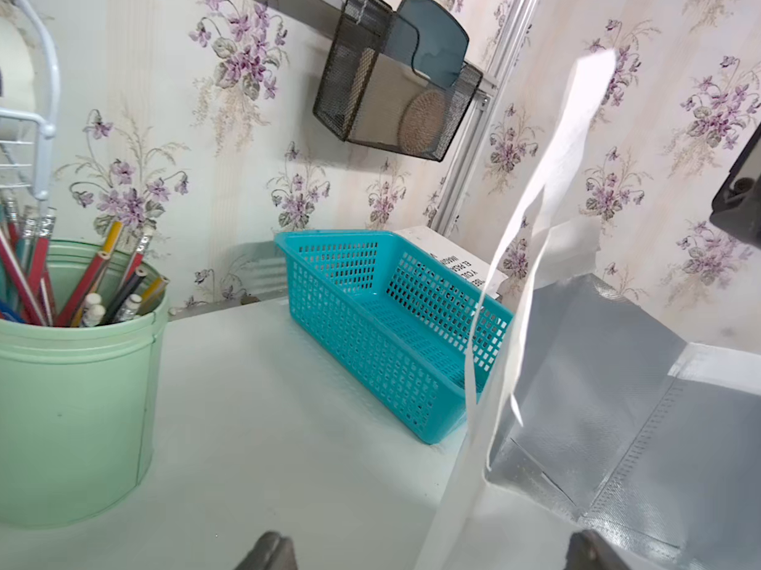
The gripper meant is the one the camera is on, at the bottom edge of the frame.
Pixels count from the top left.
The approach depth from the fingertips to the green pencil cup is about 5.2 inches.
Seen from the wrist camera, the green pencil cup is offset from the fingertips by 8.5 inches to the left.
